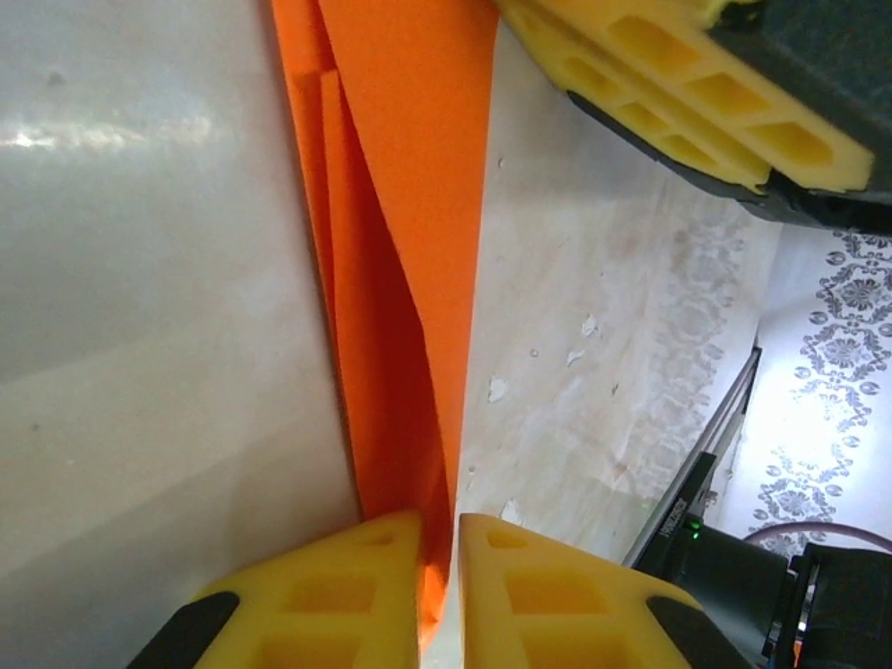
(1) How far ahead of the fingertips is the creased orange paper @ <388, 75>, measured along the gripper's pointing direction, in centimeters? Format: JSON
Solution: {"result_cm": 0.5}
